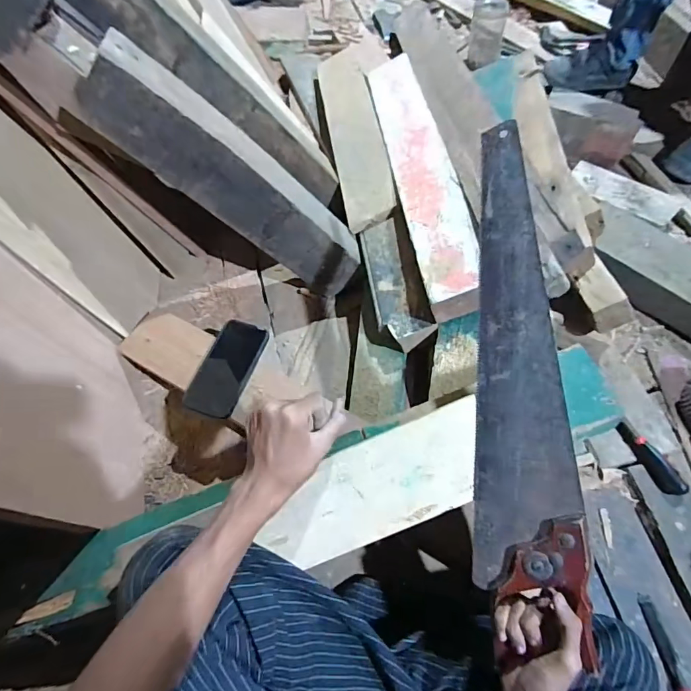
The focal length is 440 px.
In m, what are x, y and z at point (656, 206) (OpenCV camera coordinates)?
(0.678, -0.295, 0.971)

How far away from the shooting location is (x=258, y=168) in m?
0.712

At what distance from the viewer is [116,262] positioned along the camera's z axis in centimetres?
82.2

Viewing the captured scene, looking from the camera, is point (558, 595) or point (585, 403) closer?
point (558, 595)

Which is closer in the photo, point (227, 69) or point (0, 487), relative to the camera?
point (0, 487)

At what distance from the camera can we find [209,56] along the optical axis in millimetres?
756

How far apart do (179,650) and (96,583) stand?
0.279 meters

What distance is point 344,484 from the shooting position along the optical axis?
18.89 inches

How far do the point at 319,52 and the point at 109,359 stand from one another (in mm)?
1084

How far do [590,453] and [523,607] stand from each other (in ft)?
1.380

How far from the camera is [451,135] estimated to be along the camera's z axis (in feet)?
2.905

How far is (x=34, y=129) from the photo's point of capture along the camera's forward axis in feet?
2.255

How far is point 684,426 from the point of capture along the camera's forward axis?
30.57 inches

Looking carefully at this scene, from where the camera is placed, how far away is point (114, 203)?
812 millimetres

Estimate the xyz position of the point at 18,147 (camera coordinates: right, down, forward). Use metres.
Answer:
(-0.494, -0.294, 0.713)

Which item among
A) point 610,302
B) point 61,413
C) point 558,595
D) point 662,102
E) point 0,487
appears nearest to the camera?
point 558,595

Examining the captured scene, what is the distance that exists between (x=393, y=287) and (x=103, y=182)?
0.520m

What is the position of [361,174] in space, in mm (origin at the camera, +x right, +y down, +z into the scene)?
(35, -336, 916)

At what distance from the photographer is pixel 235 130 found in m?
0.717

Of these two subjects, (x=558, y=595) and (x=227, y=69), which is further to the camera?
(x=227, y=69)

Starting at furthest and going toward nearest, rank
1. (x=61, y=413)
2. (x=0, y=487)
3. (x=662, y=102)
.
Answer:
(x=662, y=102) → (x=61, y=413) → (x=0, y=487)

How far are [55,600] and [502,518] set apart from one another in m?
0.560

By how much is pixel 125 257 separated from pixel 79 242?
0.090 m
